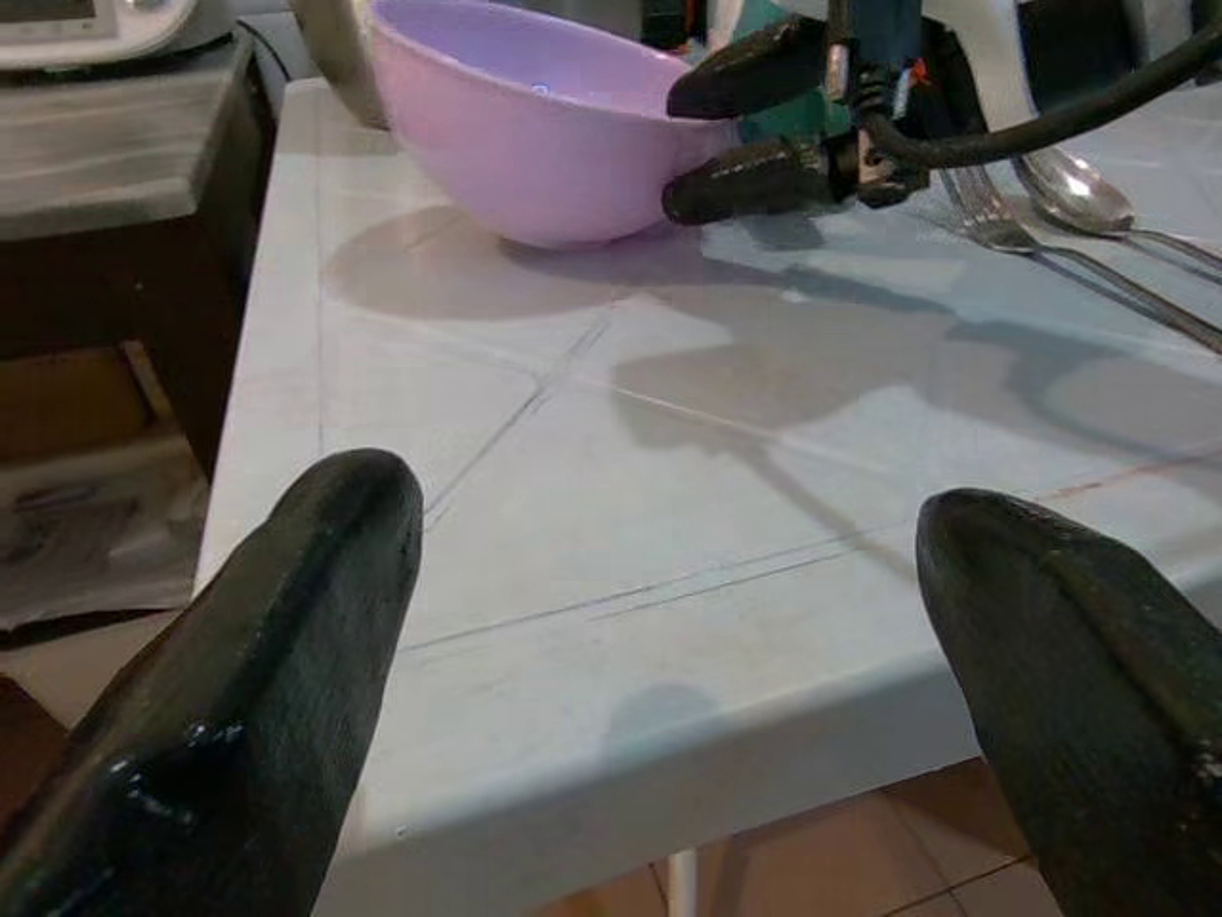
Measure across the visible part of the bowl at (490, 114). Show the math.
Physical span ≈ 10.6 cm
Endpoints: (377, 79), (677, 173)
Span in the image = √((677 - 377)² + (173 - 79)²) = 314 px
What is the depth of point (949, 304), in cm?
26.2
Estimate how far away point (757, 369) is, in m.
0.23
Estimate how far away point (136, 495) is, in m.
0.94
